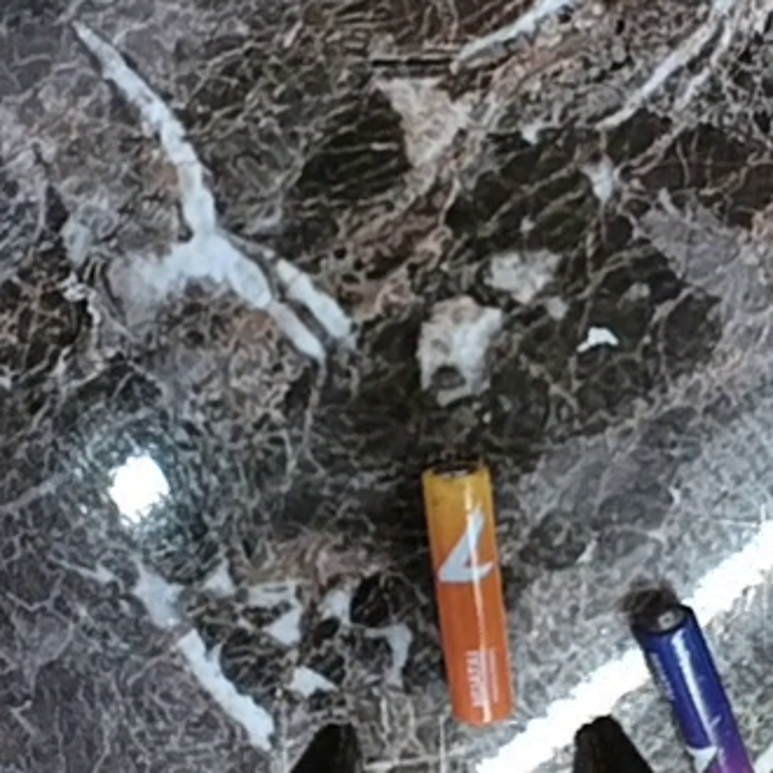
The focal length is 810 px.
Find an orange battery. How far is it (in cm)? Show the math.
Pixel: (469, 589)
Opposite edges: (436, 599), (501, 592)
Size in the image = √((501 − 436)² + (599 − 592)²) = 65 px
Real size ≈ 1.0 cm
Distance from the camera = focal length × real size ÷ size in the image = 810 × 1.0 ÷ 65 = 12.5 cm
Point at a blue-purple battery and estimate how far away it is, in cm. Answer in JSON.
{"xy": [694, 699], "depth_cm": 12.2}
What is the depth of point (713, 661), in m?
0.124
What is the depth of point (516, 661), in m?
0.130
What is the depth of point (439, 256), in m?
0.125
